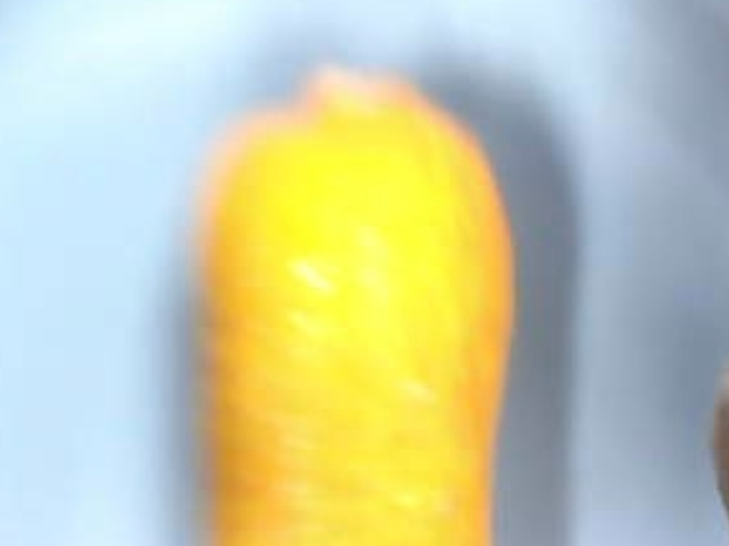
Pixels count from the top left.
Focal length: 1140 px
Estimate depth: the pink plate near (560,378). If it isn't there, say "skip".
skip
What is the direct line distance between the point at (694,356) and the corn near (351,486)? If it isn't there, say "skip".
A string stretched from the point at (694,356) to the corn near (351,486) would measure 5.6 cm.
